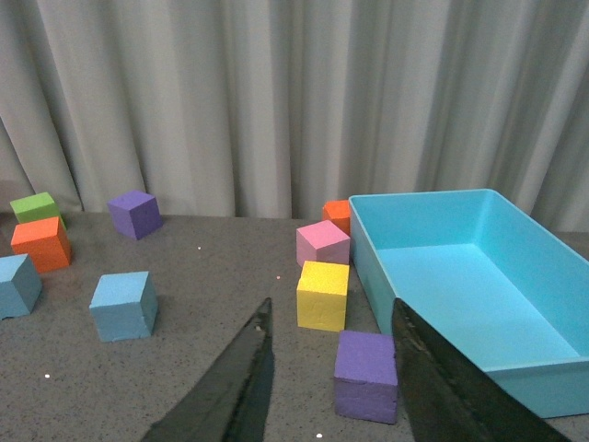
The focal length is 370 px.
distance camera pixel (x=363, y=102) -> About 25.6 in from the camera.
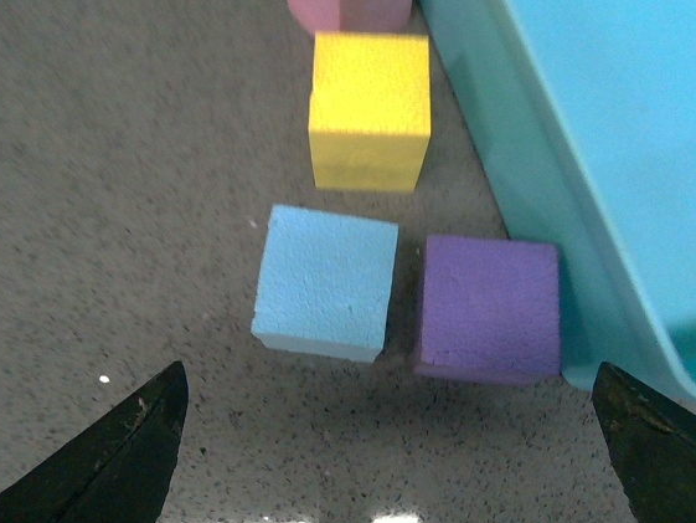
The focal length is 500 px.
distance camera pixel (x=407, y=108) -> About 9.3 in from the camera.
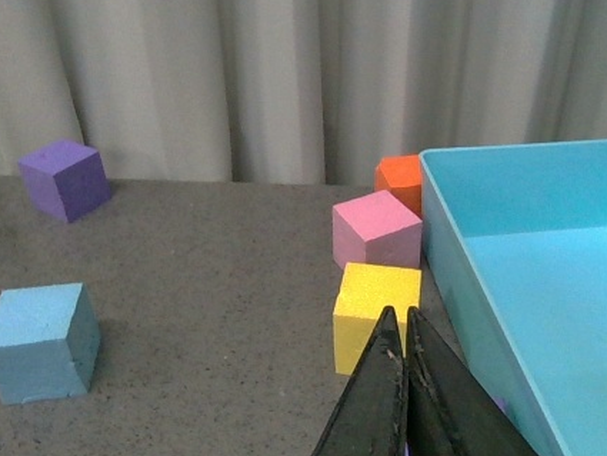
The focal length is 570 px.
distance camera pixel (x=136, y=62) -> About 23.9 in from the camera.
